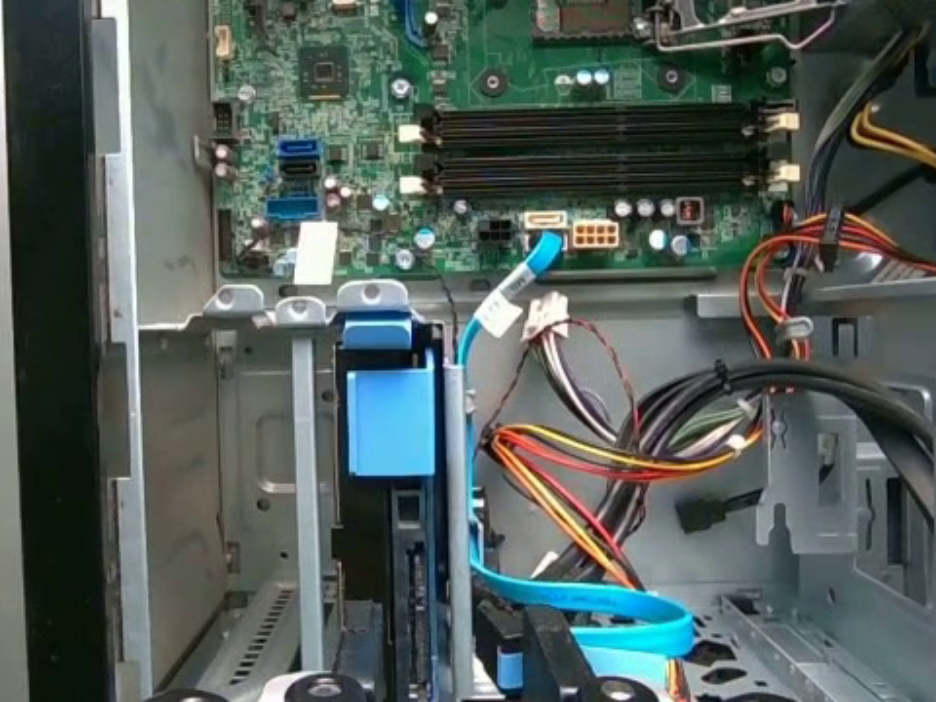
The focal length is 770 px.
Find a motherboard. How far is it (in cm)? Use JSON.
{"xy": [445, 78], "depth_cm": 32.3}
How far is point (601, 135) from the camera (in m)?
0.317
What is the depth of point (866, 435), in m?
0.326
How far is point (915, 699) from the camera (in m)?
0.249
